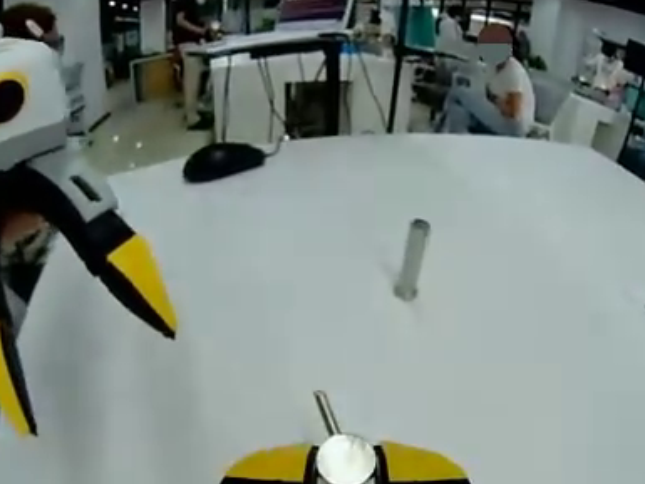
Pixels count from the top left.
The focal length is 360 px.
Query: what's the gap in depth from the short silver metal pin seen at <345, 463> to the spot at <381, 406>
Measure in centimetres.
Result: 8.6 centimetres
Query: Can you see whether the spot at <138, 119> or the spot at <548, 298> is farther from the camera?
Result: The spot at <138, 119>
Query: Estimate the true distance between the short silver metal pin seen at <345, 463> and the spot at <381, 406>. Measure in centimetres.
Result: 9.3 centimetres
Query: What distance is there between the spot at <320, 434> and the spot at <548, 298>? Measure in centimetres.
Result: 22.8 centimetres
Query: Which one is farther, camera-wise: the spot at <409, 412> or the spot at <444, 193>?
Result: The spot at <444, 193>
